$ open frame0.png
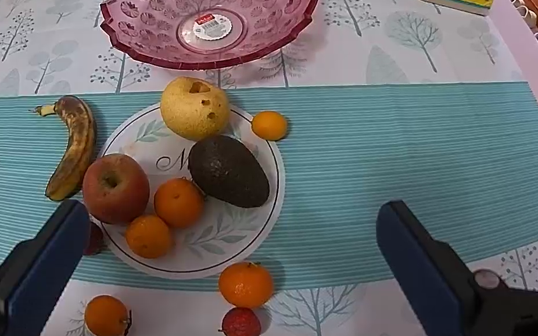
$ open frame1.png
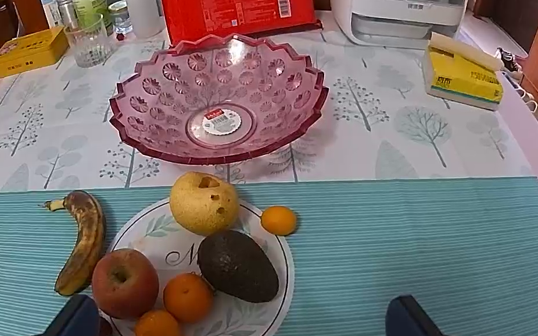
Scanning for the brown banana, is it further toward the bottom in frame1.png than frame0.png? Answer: yes
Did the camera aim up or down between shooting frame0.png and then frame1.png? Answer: up
